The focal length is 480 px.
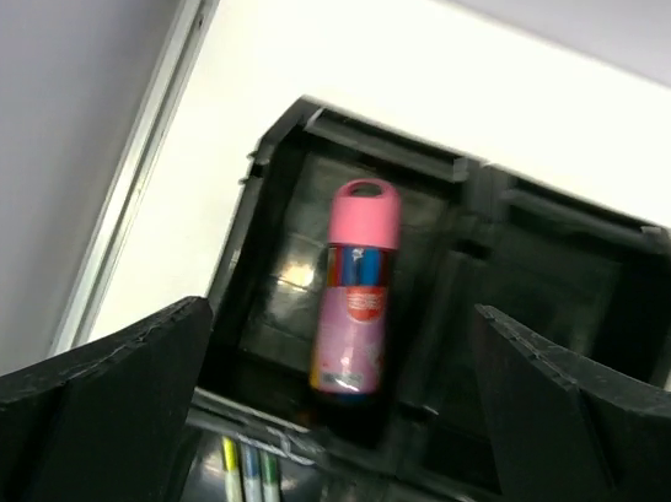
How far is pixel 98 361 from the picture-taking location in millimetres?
95

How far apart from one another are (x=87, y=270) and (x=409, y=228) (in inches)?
9.20

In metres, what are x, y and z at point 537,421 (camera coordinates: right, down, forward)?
(0.040, 0.034, 0.093)

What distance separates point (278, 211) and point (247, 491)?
0.623 ft

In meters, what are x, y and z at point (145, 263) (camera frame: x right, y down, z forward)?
(-0.134, 0.009, 0.346)

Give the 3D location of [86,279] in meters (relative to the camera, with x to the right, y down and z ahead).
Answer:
(-0.180, 0.021, 0.355)

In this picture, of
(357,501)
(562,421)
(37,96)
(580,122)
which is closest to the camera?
(562,421)

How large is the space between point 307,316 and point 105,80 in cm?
20.9

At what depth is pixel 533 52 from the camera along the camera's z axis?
0.326 m

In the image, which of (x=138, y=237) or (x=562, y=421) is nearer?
(x=562, y=421)

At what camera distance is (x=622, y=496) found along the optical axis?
6.3 cm

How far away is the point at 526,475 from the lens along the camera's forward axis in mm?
99

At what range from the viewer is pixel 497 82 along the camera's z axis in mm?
330

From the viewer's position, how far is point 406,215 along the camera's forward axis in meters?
0.329

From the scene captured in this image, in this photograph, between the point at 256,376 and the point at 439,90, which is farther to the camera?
the point at 439,90

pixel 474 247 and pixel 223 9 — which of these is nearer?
pixel 474 247

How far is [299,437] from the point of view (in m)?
0.254

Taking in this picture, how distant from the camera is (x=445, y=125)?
13.07 inches

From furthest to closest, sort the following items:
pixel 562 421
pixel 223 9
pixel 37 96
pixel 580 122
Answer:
pixel 223 9 > pixel 580 122 > pixel 37 96 > pixel 562 421

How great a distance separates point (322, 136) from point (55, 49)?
0.520ft

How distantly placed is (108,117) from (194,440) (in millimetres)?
232

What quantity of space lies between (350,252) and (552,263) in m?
0.141

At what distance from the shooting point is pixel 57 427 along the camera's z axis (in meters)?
0.077
